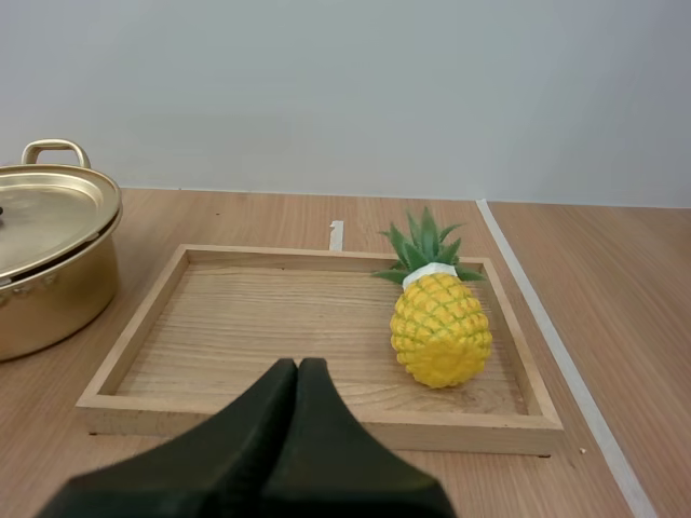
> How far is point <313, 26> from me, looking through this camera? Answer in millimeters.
approximately 387 mm
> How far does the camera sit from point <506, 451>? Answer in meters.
approximately 0.234 m
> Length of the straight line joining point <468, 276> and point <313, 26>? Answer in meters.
approximately 0.270 m
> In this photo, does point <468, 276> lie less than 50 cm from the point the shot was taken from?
yes
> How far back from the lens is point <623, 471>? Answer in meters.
approximately 0.229 m
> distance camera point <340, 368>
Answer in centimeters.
approximately 27.0 cm
